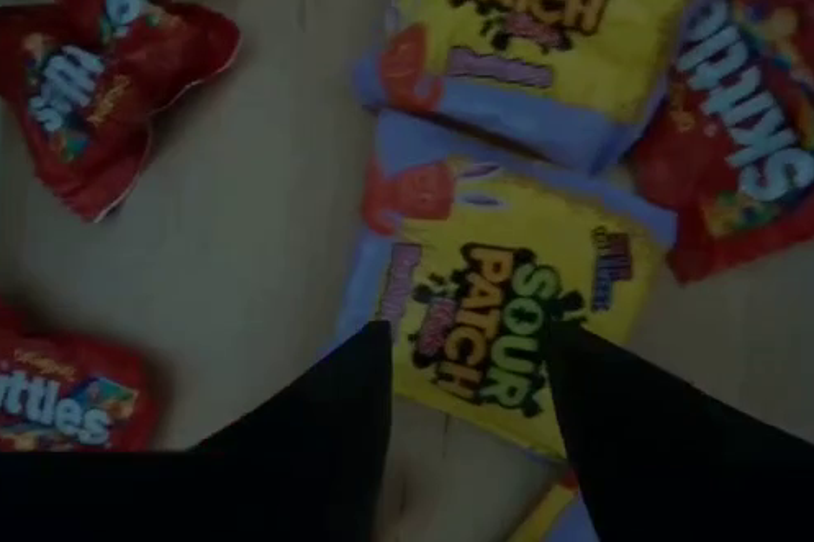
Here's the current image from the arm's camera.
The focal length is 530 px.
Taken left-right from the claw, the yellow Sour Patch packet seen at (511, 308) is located 0.010 m right.
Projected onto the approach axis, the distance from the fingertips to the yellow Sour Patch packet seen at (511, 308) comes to 0.017 m.
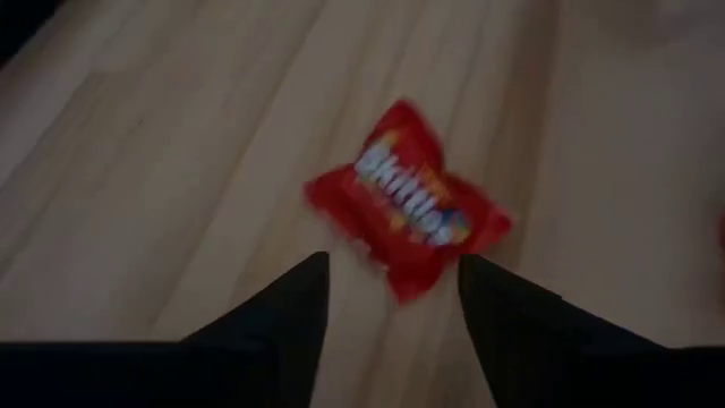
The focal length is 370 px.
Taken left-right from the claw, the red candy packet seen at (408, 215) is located 0.009 m right.
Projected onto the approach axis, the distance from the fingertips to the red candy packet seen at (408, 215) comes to 0.055 m.
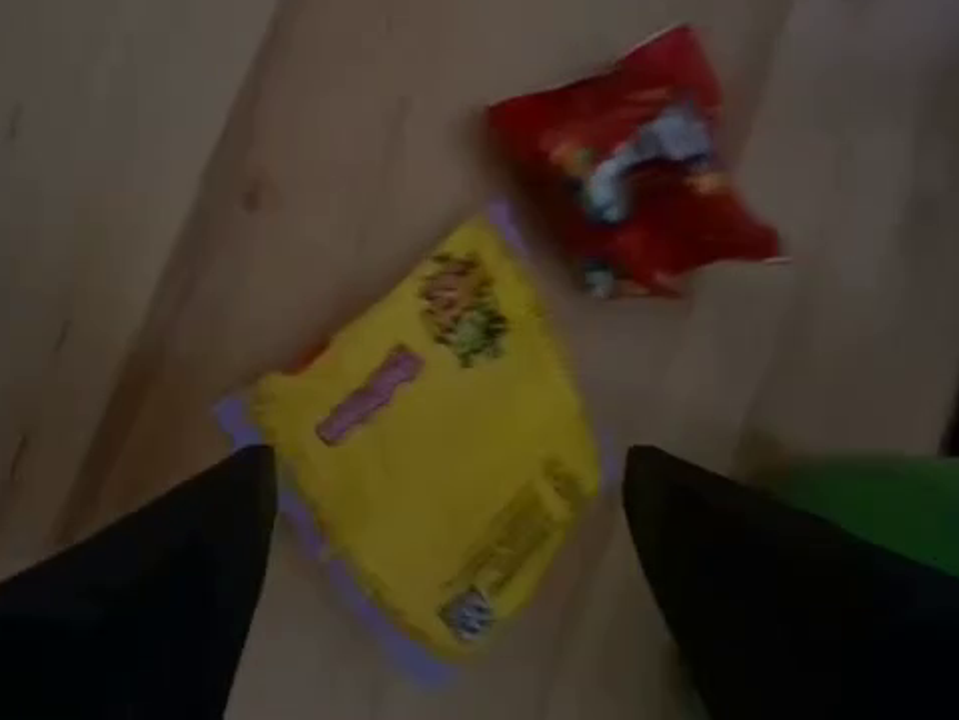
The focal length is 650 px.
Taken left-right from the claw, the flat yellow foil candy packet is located 0.004 m left.
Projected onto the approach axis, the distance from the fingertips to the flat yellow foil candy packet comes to 0.019 m.
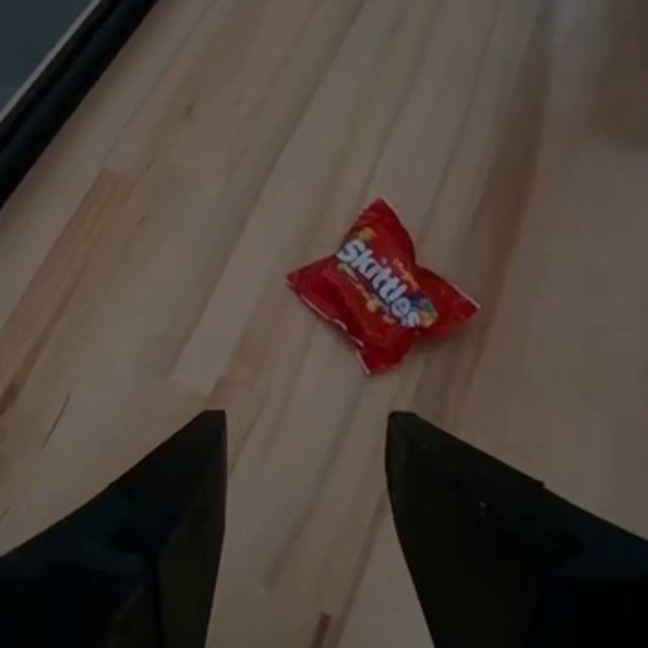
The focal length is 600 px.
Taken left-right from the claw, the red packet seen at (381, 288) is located 0.051 m right.
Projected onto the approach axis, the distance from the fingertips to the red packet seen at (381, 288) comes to 0.198 m.
